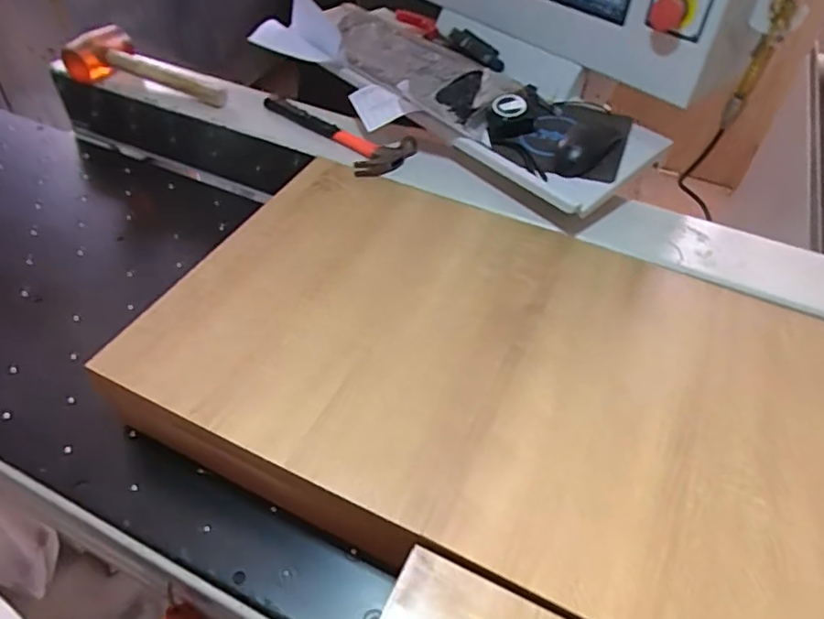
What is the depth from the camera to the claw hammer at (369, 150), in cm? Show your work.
Opposite edges: (263, 104), (417, 150)
True span parallel to the image plane ≈ 25.3 cm
Span in pixels = √((417 - 263)² + (150 - 104)²) = 161 px
Focal length ≈ 570 px
Distance from the camera = focal length × true span / span in pixels = 570 × 25.3 / 161 = 89.6 cm
